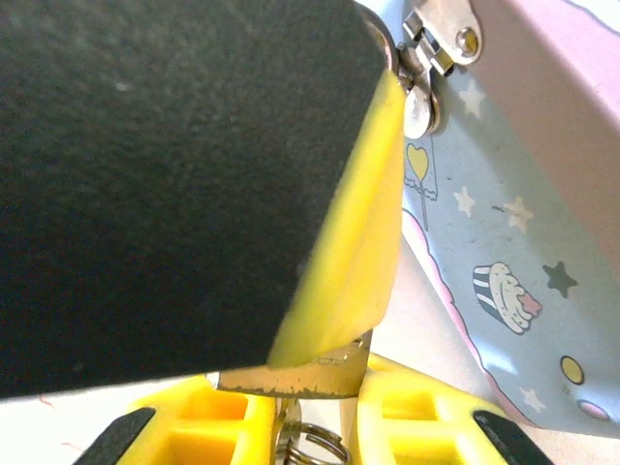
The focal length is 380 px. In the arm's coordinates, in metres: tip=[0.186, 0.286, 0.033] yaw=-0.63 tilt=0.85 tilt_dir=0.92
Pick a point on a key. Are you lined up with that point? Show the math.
Key: pixel (310, 375)
Going straight down, the gripper lands at: (313, 368)
Gap right in the image ≈ -0.002 m
Gap up in the image ≈ -0.003 m
Image right, in the arm's axes = (cos(yaw), sin(yaw)) = (cos(-0.63), sin(-0.63)) = (0.808, -0.589)
Image up, in the arm's axes = (-sin(yaw), cos(yaw)) = (0.589, 0.808)
Move = gap right * image right + gap up * image up = -0.002 * (0.808, -0.589) + (-0.003) * (0.589, 0.808) = (-0.003, -0.001) m
Goal = tip + move = (0.186, 0.286) + (-0.003, -0.001) = (0.183, 0.285) m
Distance to move = sqrt((-0.003)^2 + (-0.001)^2) = 0.003 m
Lined up (within 0.02 m)? 0.003 < 0.02, so yes
